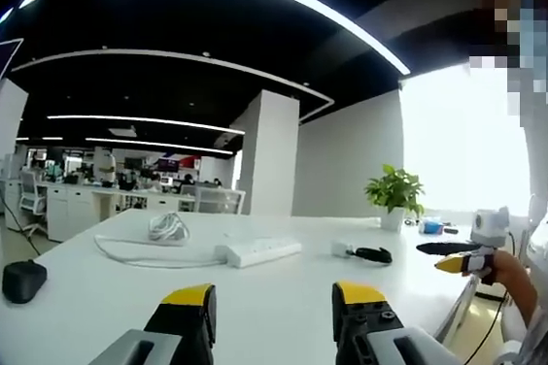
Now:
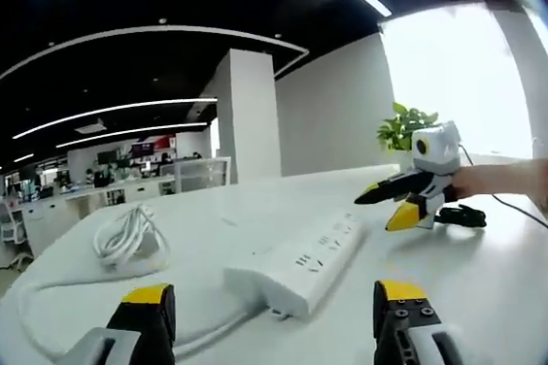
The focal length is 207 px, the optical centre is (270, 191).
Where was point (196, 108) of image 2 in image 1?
[225, 137]
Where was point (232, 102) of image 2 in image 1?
[257, 139]
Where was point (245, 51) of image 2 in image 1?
[275, 94]
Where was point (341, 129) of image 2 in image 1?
[352, 180]
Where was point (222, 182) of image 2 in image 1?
[235, 211]
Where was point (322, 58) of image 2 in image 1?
[344, 109]
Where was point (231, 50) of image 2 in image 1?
[263, 91]
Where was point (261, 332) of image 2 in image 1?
[221, 268]
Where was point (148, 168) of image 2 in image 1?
[169, 184]
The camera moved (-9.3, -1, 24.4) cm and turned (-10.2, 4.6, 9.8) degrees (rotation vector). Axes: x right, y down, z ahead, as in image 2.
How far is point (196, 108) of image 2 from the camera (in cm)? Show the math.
Same point in image 1: (225, 137)
Lens distortion: too large to triangulate
Depth: about 468.6 cm
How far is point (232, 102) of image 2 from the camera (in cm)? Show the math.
Same point in image 1: (257, 139)
Lens distortion: too large to triangulate
Depth: about 254.8 cm
